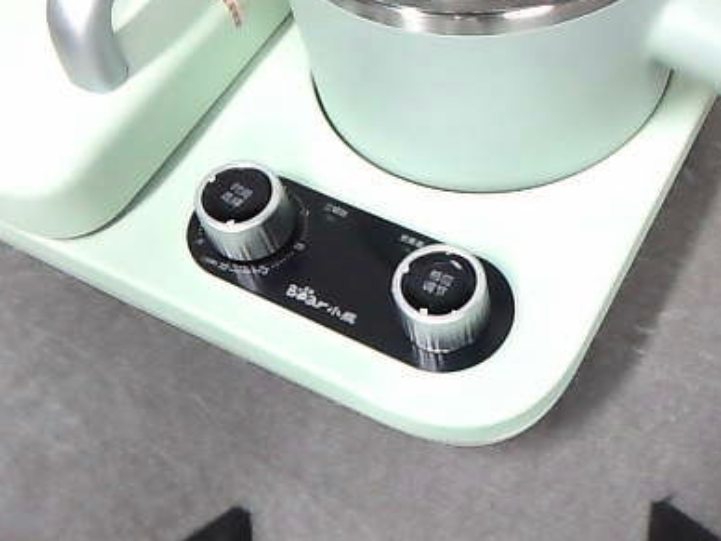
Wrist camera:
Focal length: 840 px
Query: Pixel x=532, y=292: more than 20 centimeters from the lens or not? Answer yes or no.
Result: yes
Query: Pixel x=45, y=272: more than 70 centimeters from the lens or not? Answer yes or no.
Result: no
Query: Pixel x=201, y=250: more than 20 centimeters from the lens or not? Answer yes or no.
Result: yes
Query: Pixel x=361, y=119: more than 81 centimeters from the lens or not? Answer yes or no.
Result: no
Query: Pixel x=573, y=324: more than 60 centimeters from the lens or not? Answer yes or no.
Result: no
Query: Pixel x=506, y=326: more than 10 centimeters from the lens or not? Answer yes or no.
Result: yes
